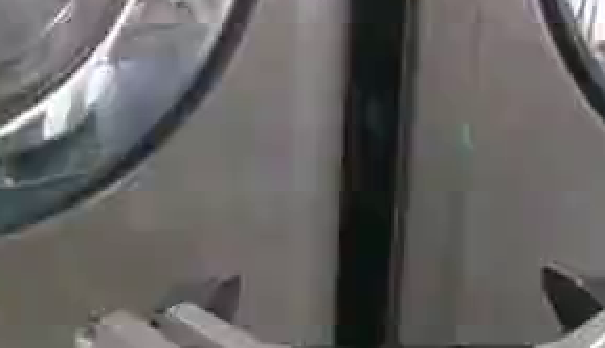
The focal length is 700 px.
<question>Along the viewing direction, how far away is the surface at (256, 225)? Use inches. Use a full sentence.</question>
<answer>The surface at (256, 225) has a depth from the camera of 22.0in.</answer>
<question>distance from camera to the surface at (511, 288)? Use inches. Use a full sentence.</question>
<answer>The distance between the lens and the surface at (511, 288) is 22.4in.</answer>
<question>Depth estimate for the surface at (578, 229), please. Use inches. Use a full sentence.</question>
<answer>Along the camera's viewing axis, the surface at (578, 229) is 22.0in out.</answer>
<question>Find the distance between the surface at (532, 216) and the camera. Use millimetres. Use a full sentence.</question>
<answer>Measured from the camera, the surface at (532, 216) is 555mm away.</answer>
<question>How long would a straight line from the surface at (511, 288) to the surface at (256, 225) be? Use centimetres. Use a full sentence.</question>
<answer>distance from the surface at (511, 288) to the surface at (256, 225) is roughly 21.6cm</answer>
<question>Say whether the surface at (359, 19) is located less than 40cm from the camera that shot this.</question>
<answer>no</answer>
